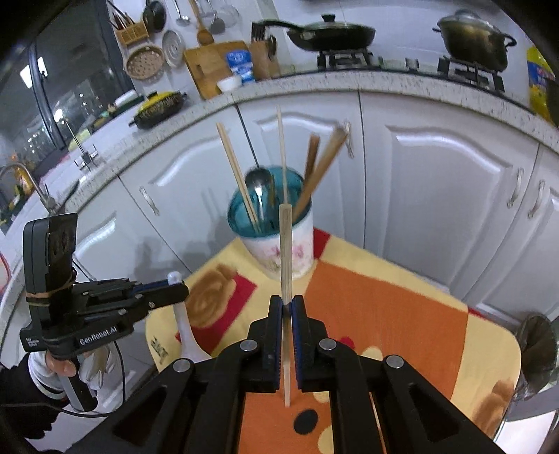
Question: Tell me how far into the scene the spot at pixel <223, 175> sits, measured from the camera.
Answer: Around 730mm

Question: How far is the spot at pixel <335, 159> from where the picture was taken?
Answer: Around 575mm

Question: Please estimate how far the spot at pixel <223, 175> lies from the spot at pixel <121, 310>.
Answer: Around 684mm

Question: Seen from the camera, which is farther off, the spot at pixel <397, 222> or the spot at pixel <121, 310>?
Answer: The spot at pixel <397, 222>

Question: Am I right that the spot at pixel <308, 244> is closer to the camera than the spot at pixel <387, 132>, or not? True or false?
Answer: True

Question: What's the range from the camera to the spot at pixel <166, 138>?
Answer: Around 509mm

